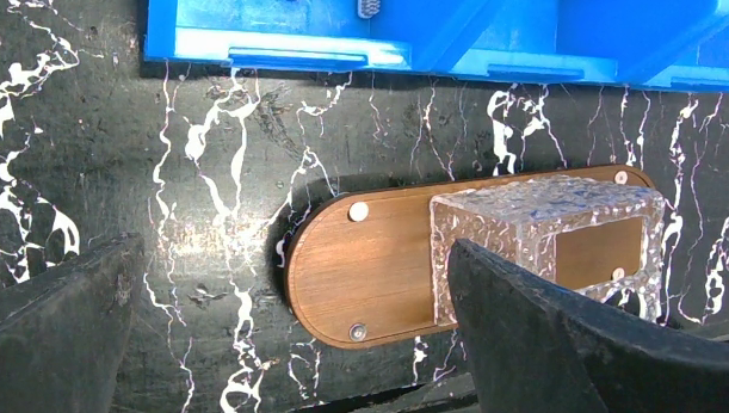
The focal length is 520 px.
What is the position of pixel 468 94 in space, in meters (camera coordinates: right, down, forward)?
(0.072, -0.079, 0.371)

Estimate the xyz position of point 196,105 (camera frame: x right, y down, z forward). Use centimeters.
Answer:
(-9.9, -5.9, 29.2)

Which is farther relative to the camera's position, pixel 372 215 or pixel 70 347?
pixel 372 215

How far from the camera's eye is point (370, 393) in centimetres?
37.9

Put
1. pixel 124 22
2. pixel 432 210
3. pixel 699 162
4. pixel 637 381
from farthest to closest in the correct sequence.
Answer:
pixel 699 162 > pixel 432 210 > pixel 124 22 > pixel 637 381

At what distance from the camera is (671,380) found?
6.6cm

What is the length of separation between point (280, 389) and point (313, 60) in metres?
0.218

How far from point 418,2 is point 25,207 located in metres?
0.240

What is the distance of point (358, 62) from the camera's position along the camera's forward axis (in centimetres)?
27.4

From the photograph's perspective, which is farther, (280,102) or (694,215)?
(694,215)

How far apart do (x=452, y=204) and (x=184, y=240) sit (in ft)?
0.533

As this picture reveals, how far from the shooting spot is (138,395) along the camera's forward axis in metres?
0.306

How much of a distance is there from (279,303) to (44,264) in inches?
5.63

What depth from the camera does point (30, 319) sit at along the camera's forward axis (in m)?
0.083

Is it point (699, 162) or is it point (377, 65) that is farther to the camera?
point (699, 162)

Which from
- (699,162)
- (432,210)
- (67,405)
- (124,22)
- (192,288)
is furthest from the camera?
(699,162)

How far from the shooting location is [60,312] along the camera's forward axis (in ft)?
0.309

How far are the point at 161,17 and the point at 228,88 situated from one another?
92 mm

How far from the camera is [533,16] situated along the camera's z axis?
1.248ft

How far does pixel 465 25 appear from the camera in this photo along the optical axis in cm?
25.9

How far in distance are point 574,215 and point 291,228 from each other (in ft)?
0.535

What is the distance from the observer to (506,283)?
0.113 m

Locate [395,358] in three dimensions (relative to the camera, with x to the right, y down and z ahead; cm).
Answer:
(2.1, 11.0, 38.3)
